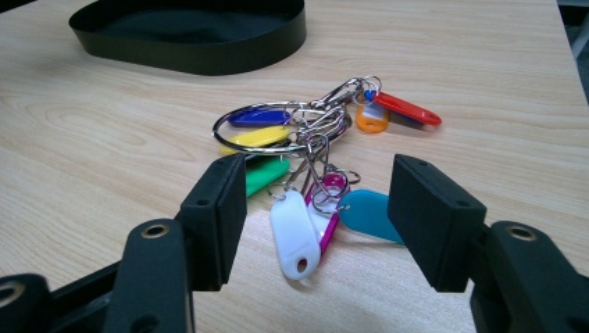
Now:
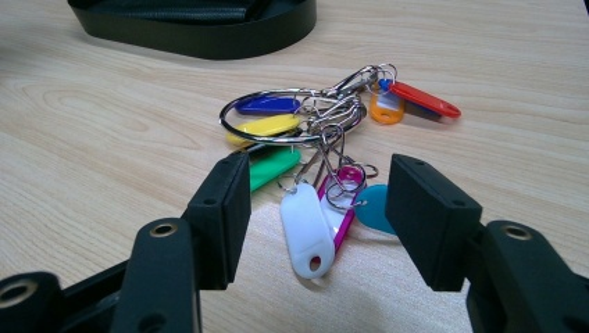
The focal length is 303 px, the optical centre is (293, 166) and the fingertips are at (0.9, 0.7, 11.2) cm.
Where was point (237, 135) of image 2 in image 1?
[228, 147]
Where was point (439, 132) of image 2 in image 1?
[421, 139]
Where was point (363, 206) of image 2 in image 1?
[346, 210]
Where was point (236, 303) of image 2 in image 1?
[228, 304]
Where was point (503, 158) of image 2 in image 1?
[481, 163]
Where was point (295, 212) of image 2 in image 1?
[284, 218]
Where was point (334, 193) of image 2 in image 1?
[319, 199]
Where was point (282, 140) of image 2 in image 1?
[272, 151]
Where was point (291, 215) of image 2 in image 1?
[280, 221]
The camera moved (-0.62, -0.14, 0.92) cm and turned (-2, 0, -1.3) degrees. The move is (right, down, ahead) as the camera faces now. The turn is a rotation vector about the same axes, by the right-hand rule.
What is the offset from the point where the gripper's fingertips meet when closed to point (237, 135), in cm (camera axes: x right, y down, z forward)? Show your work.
In image 1: (228, 147)
Lens distortion: small
Corrected for the turn = (228, 147) rotated by (2, 0, 1.3) degrees = (228, 135)
Shift in x = 228 - 237 = -9 px, too small to triangulate
Estimated depth ≈ 16.8 cm
Right of the camera = (x - centre x) * depth / focal length = (237 - 293) * 16.8 / 303 = -3.1 cm
Down from the camera = (y - centre y) * depth / focal length = (135 - 166) * 16.8 / 303 = -1.7 cm
Offset = (right, down, depth) - fingertips = (-3.1, -1.7, 16.8) - (0.9, 0.7, 11.2) = (-4.0, -2.4, 5.6) cm
Would closing now pinch that exact spot? no
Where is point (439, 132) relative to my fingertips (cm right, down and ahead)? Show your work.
In image 1: (421, 139)
Lens distortion: small
Corrected for the turn = (421, 139) rotated by (2, 0, 1.3) degrees = (422, 131)
Shift in x = 422 - 439 = -17 px
Pixels from centre = 422 - 293 = 129 px
Depth = (focal length * move right - pixels from centre * move ahead) / shift = (303 * (-0.62) - 129 * 0.92) / (-17) = (-187.86 - 118.68) / (-17) = -306.54 / (-17) = 18.0 cm
Right of the camera = (x - centre x) * depth / focal length = (439 - 293) * 18.0 / 303 = 8.7 cm
Down from the camera = (y - centre y) * depth / focal length = (132 - 166) * 18.0 / 303 = -2.0 cm
Offset = (right, down, depth) - fingertips = (8.7, -2.0, 18.0) - (0.9, 0.7, 11.2) = (7.8, -2.7, 6.8) cm
Would closing now pinch that exact spot? no
